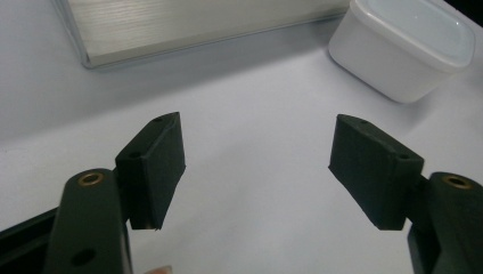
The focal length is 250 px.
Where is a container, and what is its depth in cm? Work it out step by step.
Position in the image: (406, 48)
Edge pixels: (346, 13), (457, 73)
Apparent size = √((457 - 346)² + (73 - 13)²) = 126 px
Physical size ≈ 11.2 cm
Distance = focal length · physical size / apparent size = 250 · 11.2 / 126 = 22.2 cm
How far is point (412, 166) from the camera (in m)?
0.074
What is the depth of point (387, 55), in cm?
24.1
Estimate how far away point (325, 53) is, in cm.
29.3
